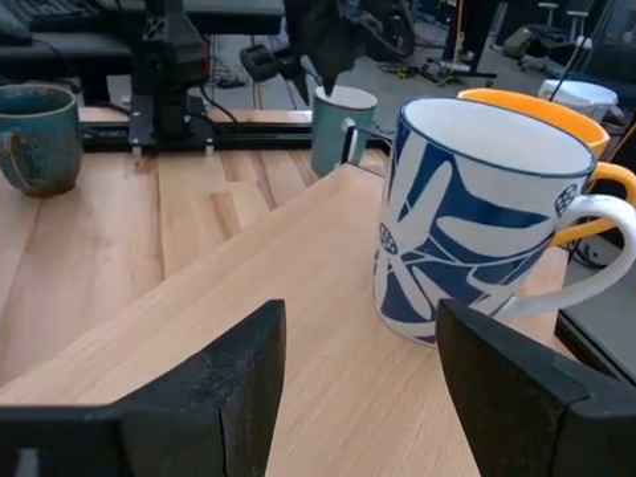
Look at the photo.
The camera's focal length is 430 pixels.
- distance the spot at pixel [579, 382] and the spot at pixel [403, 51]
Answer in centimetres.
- It comes to 50.6 cm.
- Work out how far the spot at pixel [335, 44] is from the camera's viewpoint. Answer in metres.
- About 0.491 m.
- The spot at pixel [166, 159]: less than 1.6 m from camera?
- yes
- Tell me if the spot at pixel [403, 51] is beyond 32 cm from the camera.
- yes
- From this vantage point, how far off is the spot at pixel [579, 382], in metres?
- It's about 0.063 m away.
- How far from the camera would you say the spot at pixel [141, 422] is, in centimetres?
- Roughly 3.7 cm from the viewpoint.
